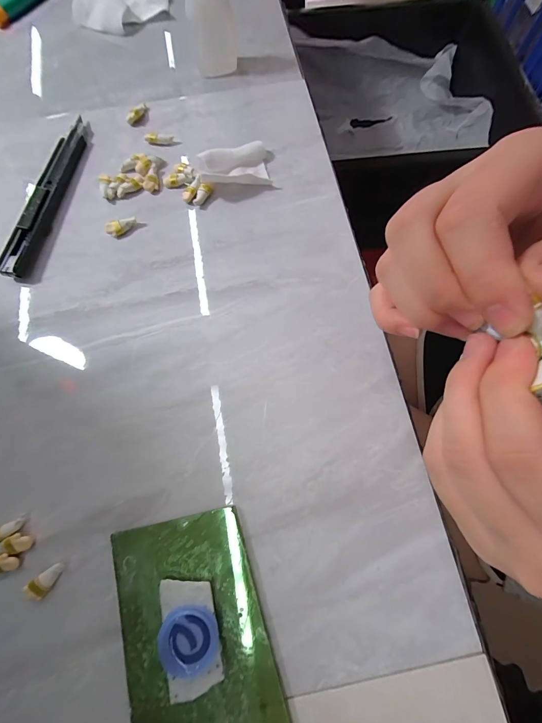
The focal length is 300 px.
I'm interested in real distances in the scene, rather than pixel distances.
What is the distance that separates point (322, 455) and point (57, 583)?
5.91 inches

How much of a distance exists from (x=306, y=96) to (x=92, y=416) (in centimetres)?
29.1

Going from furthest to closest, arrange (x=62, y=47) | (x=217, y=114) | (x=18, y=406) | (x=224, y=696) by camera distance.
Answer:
(x=62, y=47) > (x=217, y=114) > (x=18, y=406) > (x=224, y=696)

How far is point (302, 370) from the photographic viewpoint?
18.3 centimetres

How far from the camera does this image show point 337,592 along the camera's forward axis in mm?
144

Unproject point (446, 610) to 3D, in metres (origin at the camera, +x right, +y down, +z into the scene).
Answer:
(0.086, 0.123, 0.139)

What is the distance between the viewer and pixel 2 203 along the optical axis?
0.747 feet

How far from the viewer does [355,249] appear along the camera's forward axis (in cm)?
20.9

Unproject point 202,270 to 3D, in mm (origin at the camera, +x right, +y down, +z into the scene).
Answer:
(-46, -59, 205)

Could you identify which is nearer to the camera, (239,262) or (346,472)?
(346,472)

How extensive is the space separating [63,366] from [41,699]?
16.3 centimetres

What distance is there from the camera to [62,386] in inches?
7.18

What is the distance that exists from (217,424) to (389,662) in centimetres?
14.3

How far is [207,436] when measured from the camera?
172 millimetres

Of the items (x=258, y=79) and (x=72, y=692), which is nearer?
(x=72, y=692)

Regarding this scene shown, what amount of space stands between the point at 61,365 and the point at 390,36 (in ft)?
2.113

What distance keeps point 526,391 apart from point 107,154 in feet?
0.988

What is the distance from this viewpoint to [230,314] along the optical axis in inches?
7.64

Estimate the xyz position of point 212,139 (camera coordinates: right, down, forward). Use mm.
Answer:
(-45, -171, 244)

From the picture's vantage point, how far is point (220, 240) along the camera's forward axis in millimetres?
213

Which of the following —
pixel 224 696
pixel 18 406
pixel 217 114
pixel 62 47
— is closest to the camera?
pixel 224 696

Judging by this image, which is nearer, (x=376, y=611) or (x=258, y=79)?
(x=376, y=611)

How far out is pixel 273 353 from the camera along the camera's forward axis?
18.6 centimetres
